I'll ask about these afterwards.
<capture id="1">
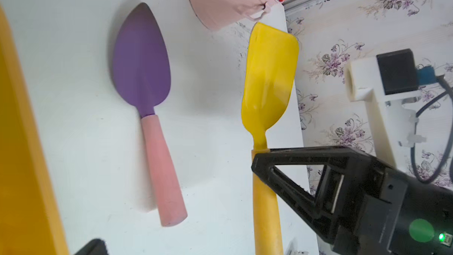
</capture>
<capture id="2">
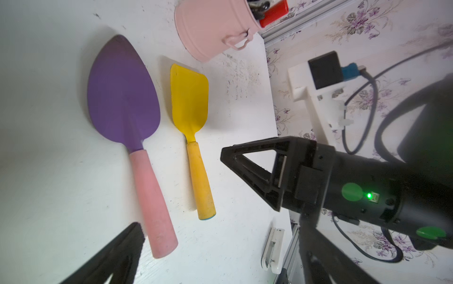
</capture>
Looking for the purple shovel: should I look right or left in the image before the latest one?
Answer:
Left.
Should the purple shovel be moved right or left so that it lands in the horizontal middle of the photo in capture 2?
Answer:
Right.
